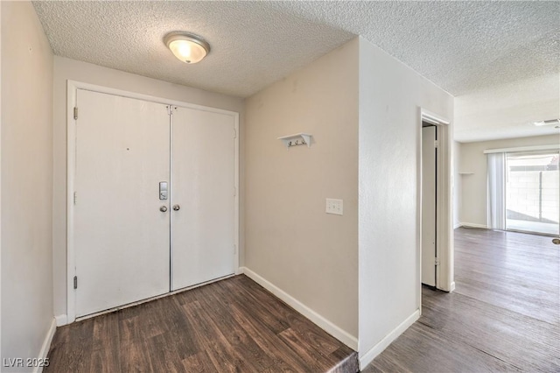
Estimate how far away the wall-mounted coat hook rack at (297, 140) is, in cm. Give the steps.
Opposite edges: (277, 139), (312, 137)
True size ≈ 33.4 cm
Size in the image = √((312 − 277)² + (139 − 137)²) = 35 px
Focal length ≈ 230 px
Depth = focal length × true size / size in the image = 230 × 33.4 / 35 = 219.5 cm
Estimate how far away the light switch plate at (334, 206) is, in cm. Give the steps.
Opposite edges: (325, 206), (343, 206)
True size ≈ 14.9 cm
Size in the image = 343 − 325 = 18 px
Depth = focal length × true size / size in the image = 230 × 14.9 / 18 = 190.4 cm
